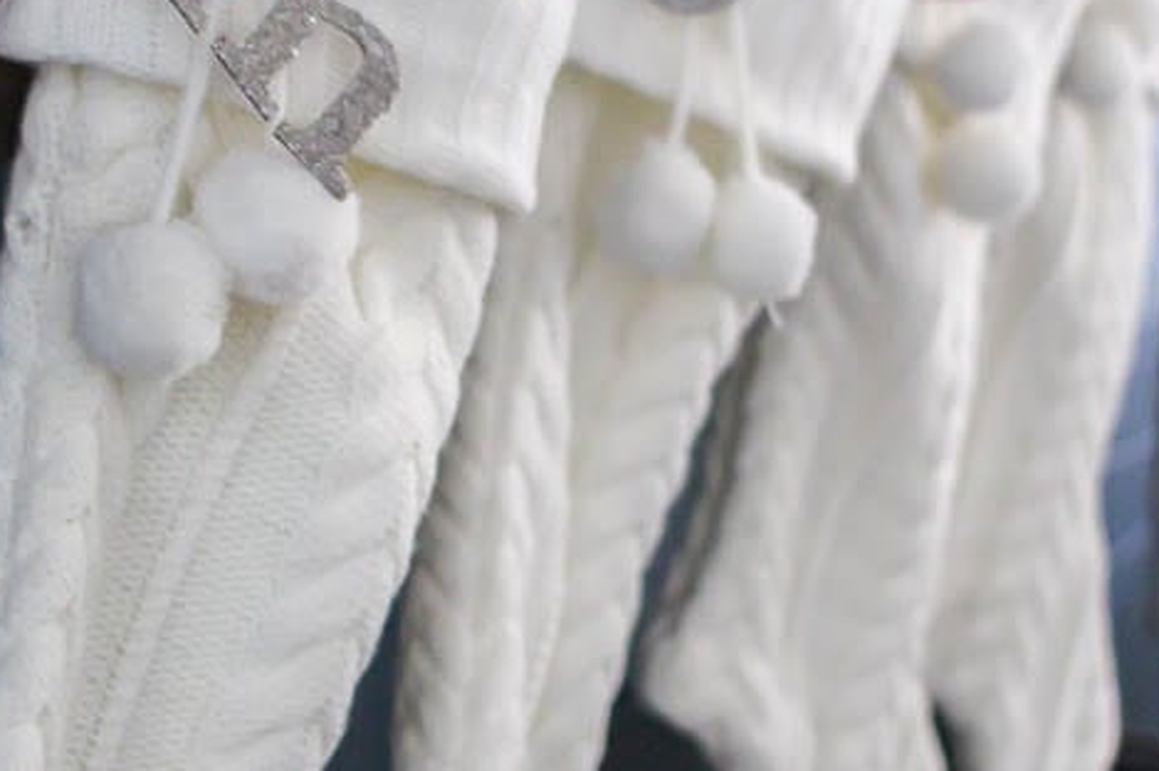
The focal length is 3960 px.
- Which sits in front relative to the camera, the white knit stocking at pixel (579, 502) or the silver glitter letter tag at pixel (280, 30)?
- the silver glitter letter tag
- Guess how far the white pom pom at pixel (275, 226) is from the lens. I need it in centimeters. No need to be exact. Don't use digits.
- one hundred seven centimetres
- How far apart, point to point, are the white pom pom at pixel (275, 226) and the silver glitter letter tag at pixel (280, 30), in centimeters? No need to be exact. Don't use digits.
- six centimetres
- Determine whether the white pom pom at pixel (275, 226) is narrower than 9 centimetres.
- yep
